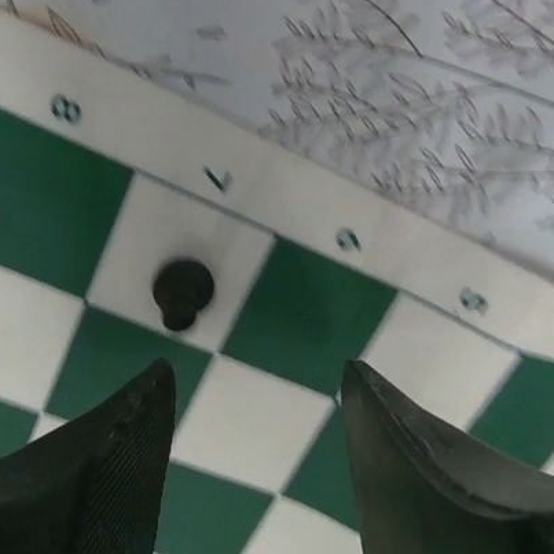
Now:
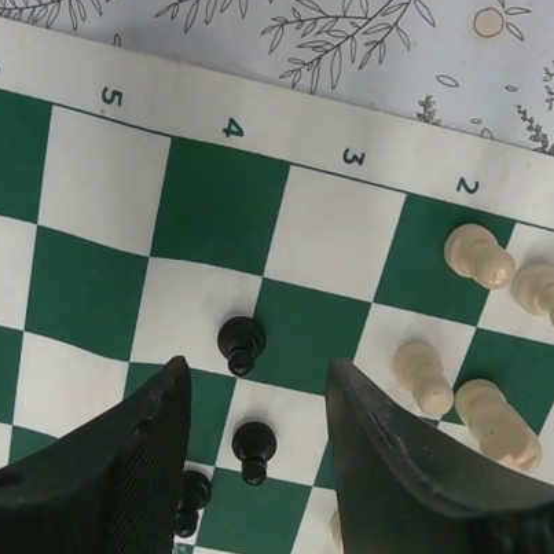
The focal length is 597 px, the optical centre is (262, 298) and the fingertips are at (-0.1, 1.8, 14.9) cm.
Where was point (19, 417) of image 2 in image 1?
out of view
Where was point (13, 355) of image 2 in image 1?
[255, 514]
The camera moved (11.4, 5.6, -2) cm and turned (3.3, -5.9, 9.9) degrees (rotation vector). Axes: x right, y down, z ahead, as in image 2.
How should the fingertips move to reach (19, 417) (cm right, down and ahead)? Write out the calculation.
Same point in image 1: out of view, so can't triangulate
Depth by eye ≈ 20.7 cm
Right of the camera = (x - centre x) × depth / focal length = (19 - 262) × 20.7 / 597 = -8.4 cm
Down from the camera = (y - centre y) × depth / focal length = (417 - 298) × 20.7 / 597 = 4.1 cm
From the fingertips = (right, down, depth) - fingertips = (-8.4, 4.1, 20.7) - (-0.1, 1.8, 14.9) = (-8.3, 2.3, 5.8) cm
Between the fingers? no
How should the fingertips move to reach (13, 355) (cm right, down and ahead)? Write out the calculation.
Same point in image 1: (255, 514)
Lens distortion: small
Without the rotation = (255, 514) rotated by (-3.3, 5.9, -9.9) degrees = (358, 548)
Shift in x = 358 - 13 = 345 px
Pixels from centre = 358 - 262 = 96 px
Depth = (focal length × move right - pixels from centre × move ahead) / shift = (597 × 11.4 - 96 × (-2)) / 345 = (6805.8 - (-192)) / 345 = 6997.8 / 345 = 20.3 cm
Right of the camera = (x - centre x) × depth / focal length = (13 - 262) × 20.3 / 597 = -8.5 cm
Down from the camera = (y - centre y) × depth / focal length = (355 - 298) × 20.3 / 597 = 1.9 cm
From the fingertips = (right, down, depth) - fingertips = (-8.5, 1.9, 20.3) - (-0.1, 1.8, 14.9) = (-8.4, 0.1, 5.4) cm
Between the fingers? no
